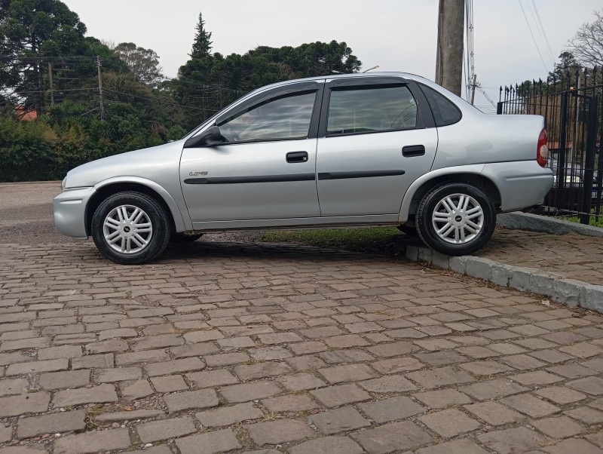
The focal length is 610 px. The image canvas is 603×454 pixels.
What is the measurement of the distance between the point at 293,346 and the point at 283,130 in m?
2.93

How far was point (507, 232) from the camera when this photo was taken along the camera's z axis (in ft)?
24.5

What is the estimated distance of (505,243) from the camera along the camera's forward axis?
665 cm

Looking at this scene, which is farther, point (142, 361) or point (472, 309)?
point (472, 309)

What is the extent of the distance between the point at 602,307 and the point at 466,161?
1.99m

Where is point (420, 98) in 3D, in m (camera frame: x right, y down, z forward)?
(1.19, -1.28, 6.07)

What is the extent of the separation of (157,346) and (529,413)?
214cm

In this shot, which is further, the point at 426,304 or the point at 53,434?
the point at 426,304

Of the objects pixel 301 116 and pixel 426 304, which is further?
pixel 301 116

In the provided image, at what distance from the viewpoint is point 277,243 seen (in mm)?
7766

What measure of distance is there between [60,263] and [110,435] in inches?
169

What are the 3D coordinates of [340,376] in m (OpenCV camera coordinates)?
(0.21, 0.80, 3.26)

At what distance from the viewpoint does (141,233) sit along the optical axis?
621 cm

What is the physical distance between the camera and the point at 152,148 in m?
6.25

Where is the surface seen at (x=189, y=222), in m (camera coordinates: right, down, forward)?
(-1.13, -0.04, 6.20)

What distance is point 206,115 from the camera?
192 feet

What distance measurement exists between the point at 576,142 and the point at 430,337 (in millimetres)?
4626

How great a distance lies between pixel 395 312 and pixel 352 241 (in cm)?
291

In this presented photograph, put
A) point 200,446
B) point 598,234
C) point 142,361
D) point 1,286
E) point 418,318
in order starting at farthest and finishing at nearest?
1. point 598,234
2. point 1,286
3. point 418,318
4. point 142,361
5. point 200,446

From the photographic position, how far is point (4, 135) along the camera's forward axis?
1527 inches

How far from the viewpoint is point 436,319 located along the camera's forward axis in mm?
4301

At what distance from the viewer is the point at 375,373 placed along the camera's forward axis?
130 inches

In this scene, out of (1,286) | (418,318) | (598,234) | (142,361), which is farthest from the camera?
(598,234)
